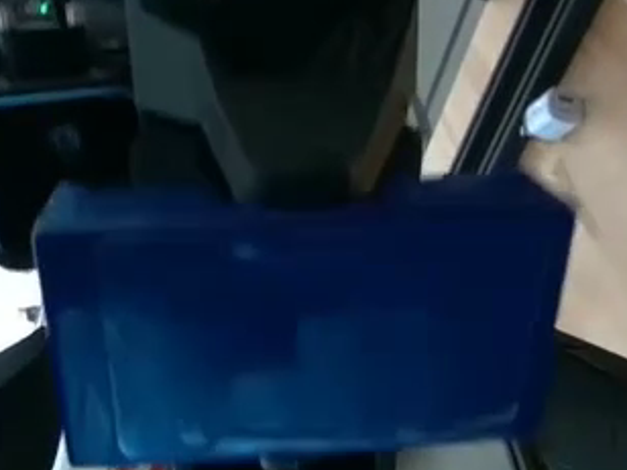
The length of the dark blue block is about 6.0 centimeters.
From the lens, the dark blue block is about 7.8 centimeters away.
